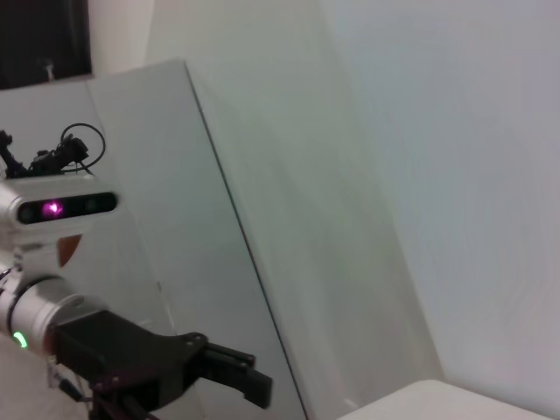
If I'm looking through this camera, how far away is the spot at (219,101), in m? 1.427
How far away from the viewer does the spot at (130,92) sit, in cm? 154.4
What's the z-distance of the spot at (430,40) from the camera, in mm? 604
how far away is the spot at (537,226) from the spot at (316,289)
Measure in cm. 77.1
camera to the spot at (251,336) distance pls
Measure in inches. 63.1
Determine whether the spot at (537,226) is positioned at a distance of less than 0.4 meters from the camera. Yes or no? No.
